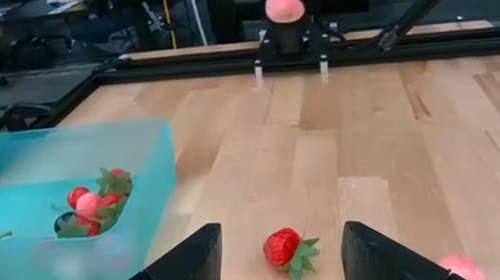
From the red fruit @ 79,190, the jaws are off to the right as seen in the photo.
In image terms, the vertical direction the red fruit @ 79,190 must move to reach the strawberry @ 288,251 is down.
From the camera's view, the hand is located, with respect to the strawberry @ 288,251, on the left.
